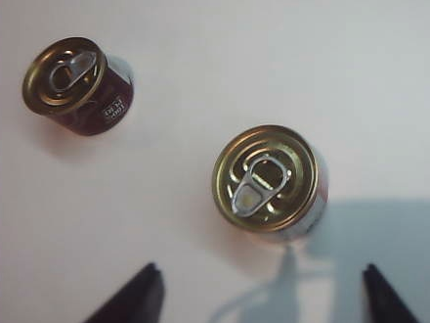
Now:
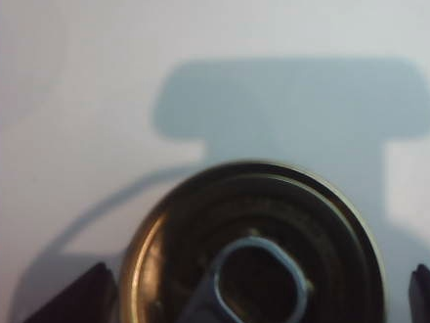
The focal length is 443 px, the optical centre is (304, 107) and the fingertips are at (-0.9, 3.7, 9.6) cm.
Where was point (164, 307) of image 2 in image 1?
[230, 189]
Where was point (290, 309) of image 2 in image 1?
[280, 182]
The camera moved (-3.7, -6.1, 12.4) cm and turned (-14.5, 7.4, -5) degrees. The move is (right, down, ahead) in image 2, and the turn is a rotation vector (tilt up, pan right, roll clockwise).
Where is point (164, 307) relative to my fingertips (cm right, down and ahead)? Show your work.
Same point in image 1: (230, 189)
Lens distortion: small
With the camera's turn undone = (230, 189) rotated by (14.5, -7.4, 5) degrees = (169, 67)
Shift in y = 67 - 307 = -240 px
Pixels from centre = 67 - 107 = -40 px
Depth = (focal length * move down - pixels from centre * move ahead) / shift = (443 * (-6.1) - (-40) * 12.4) / (-240) = (-2702.3 - (-496)) / (-240) = -2206.3 / (-240) = 9.2 cm
Right of the camera = (x - centre x) * depth / focal length = (164 - 304) * 9.2 / 443 = -2.9 cm
Down from the camera = (y - centre y) * depth / focal length = (307 - 107) * 9.2 / 443 = 4.2 cm
Offset = (right, down, depth) - fingertips = (-2.9, 4.2, 9.2) - (-0.9, 3.7, 9.6) = (-2.0, 0.5, -0.4) cm
Between the fingers? yes
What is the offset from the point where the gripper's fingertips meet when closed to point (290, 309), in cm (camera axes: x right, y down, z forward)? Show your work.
Same point in image 1: (280, 182)
Lens distortion: small
With the camera's turn undone = (280, 182) rotated by (14.5, -7.4, 5) degrees = (221, 64)
Shift in y = 64 - 309 = -245 px
Pixels from centre = 64 - 107 = -43 px
Depth = (focal length * move down - pixels from centre * move ahead) / shift = (443 * (-6.1) - (-43) * 12.4) / (-245) = (-2702.3 - (-533.2)) / (-245) = -2169.1 / (-245) = 8.9 cm
Right of the camera = (x - centre x) * depth / focal length = (290 - 304) * 8.9 / 443 = -0.3 cm
Down from the camera = (y - centre y) * depth / focal length = (309 - 107) * 8.9 / 443 = 4.1 cm
Offset = (right, down, depth) - fingertips = (-0.3, 4.1, 8.9) - (-0.9, 3.7, 9.6) = (0.6, 0.4, -0.7) cm
Between the fingers? yes
